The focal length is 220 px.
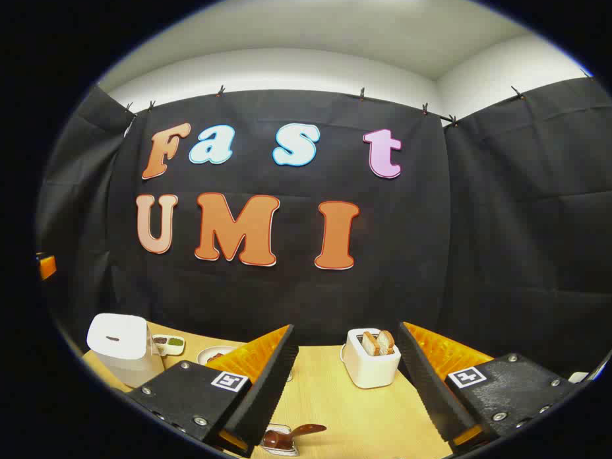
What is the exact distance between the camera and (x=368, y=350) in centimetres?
47.3

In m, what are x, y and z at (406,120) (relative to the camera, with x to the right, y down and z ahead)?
(0.492, -0.658, 0.877)

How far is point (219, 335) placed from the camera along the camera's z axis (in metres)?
0.834

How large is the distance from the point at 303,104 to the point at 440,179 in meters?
0.794

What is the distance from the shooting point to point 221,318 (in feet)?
2.746

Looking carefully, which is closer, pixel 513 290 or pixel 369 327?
pixel 513 290

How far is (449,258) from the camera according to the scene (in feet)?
2.673

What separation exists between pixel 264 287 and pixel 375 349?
20.86 inches

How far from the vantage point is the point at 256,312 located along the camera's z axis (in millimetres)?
837

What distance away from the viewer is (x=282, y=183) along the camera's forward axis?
85.5 cm

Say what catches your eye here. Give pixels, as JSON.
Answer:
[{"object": "small divided dish", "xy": [169, 344]}, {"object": "dark brown spoon", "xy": [289, 436]}]

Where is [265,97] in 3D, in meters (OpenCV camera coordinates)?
(-0.245, -0.759, 0.875)

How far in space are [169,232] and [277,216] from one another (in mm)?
541

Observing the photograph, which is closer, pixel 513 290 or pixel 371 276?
pixel 513 290

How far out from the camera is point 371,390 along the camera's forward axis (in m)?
0.418

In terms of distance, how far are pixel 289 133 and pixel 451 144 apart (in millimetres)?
847

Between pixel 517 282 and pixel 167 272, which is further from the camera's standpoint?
pixel 167 272

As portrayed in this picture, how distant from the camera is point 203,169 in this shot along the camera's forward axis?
2.821ft
